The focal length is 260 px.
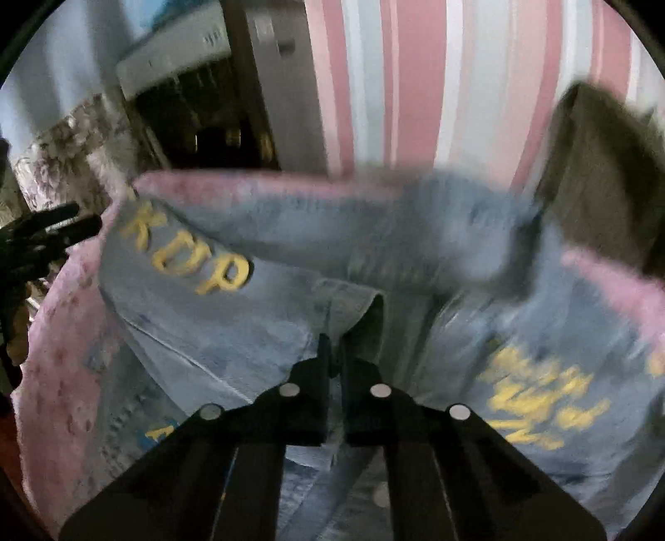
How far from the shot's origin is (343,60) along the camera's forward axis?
1.561 feet

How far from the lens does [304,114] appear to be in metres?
0.542

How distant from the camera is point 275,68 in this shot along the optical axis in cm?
37.0

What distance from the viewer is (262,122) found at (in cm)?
39.9

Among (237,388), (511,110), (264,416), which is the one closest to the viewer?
(264,416)

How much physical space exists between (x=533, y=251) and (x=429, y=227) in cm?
9.4

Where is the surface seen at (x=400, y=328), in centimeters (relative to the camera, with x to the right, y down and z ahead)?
(4.1, 3.3, 15.1)

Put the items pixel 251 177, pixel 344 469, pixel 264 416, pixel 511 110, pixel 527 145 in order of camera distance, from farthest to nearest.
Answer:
pixel 527 145 > pixel 511 110 > pixel 251 177 > pixel 344 469 > pixel 264 416

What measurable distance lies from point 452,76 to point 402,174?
0.311 metres

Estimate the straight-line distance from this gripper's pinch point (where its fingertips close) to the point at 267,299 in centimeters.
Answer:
6.0

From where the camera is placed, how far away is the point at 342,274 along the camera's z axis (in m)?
0.184

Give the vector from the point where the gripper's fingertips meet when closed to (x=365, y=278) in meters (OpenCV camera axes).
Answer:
(0.021, -0.033, 0.045)

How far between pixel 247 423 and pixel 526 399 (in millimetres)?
163

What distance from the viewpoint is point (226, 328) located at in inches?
6.24

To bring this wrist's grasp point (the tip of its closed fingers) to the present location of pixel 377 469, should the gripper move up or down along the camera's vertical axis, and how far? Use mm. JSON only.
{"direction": "down", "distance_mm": 79}

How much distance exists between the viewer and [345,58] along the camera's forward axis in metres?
0.470

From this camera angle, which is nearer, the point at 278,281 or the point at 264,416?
the point at 264,416

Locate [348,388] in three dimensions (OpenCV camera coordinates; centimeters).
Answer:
(0.5, 3.9, 8.1)

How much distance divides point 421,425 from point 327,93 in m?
0.738

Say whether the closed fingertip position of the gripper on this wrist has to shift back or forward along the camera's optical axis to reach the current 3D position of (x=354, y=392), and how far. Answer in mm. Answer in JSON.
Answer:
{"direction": "back", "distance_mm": 50}

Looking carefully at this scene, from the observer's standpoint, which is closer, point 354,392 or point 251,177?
point 354,392

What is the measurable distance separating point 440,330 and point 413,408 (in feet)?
0.286

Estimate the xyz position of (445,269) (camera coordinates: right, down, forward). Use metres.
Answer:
(0.080, -0.003, 0.171)

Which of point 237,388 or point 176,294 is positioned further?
point 176,294

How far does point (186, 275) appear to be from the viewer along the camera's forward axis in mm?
185

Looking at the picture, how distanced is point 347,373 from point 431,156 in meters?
0.703

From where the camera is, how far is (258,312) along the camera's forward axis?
0.160 m
